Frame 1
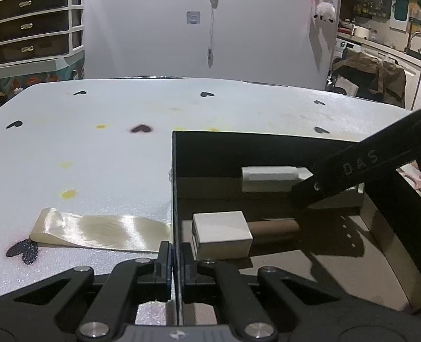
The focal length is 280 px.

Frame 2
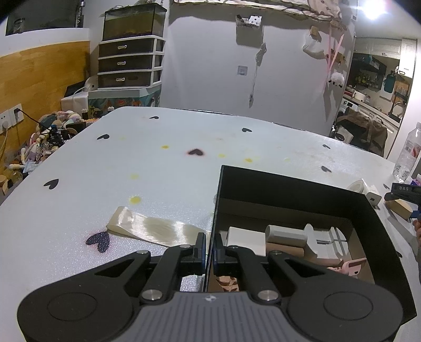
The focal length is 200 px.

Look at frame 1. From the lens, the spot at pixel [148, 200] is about 25 centimetres away.
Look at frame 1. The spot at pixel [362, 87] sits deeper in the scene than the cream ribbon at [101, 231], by 95 centimetres.
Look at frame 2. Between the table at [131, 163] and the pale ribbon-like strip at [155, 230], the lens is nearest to the pale ribbon-like strip.
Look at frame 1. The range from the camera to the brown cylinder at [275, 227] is 21 centimetres.
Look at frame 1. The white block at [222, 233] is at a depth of 20 centimetres.
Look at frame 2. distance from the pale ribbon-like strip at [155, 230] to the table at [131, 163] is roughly 16 centimetres
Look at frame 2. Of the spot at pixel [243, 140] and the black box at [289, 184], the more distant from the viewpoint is the spot at pixel [243, 140].
